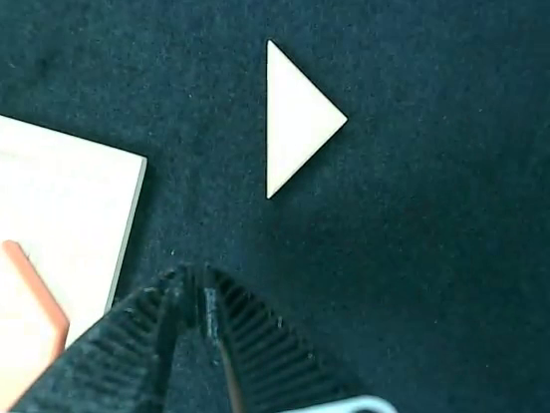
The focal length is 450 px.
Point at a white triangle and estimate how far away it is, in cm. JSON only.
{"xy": [303, 119], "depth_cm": 14.1}
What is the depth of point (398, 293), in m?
0.15
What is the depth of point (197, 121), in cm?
14.9
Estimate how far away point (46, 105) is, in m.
0.15
